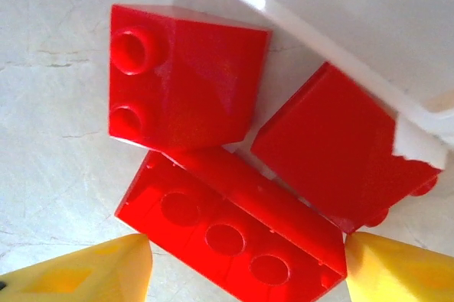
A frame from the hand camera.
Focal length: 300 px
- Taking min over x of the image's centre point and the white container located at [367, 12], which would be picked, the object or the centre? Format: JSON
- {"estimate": "the centre"}
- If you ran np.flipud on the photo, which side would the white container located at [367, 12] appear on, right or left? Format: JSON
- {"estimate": "right"}
